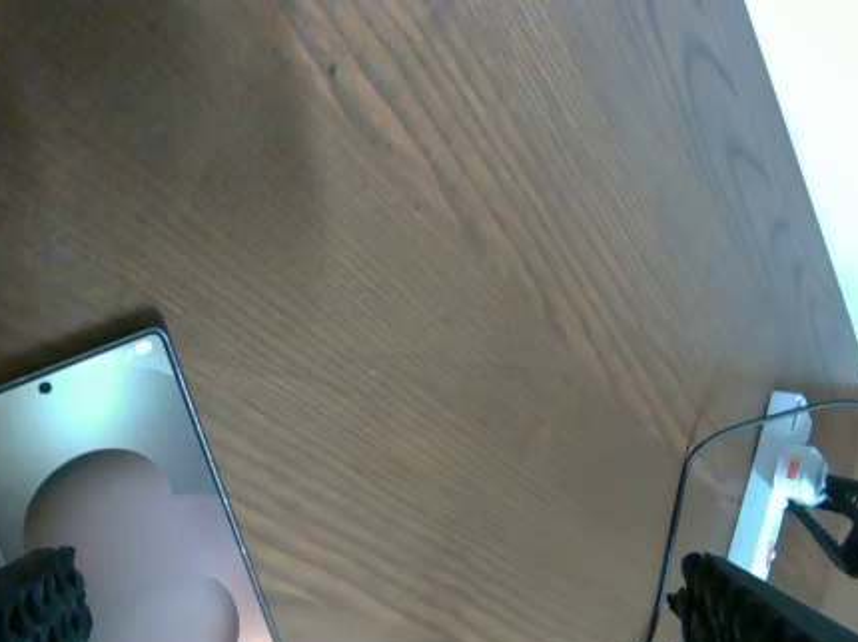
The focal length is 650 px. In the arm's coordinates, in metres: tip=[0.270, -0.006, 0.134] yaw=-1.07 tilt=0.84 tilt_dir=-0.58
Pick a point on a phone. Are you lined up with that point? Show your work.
Phone: at (64, 461)
Where the gripper would land, going straight down: (74, 440)
Offset right in the picture ≈ -0.003 m
Offset up in the picture ≈ -0.006 m
Picture right, in the arm's axes = (cos(yaw), sin(yaw)) = (cos(-1.07), sin(-1.07)) = (0.480, -0.877)
Picture up, in the arm's axes = (-sin(yaw), cos(yaw)) = (0.877, 0.480)
Move = offset right × picture right + offset up × picture up = -0.003 × (0.480, -0.877) + (-0.006) × (0.877, 0.480) = (-0.007, 0.000) m
Target = tip + move = (0.270, -0.006) + (-0.007, 0.000) = (0.263, -0.006) m
Distance to move = √((-0.007)² + 0.000²) = 0.007 m
Lined up (within 0.02 m)? 0.007 < 0.02, so yes
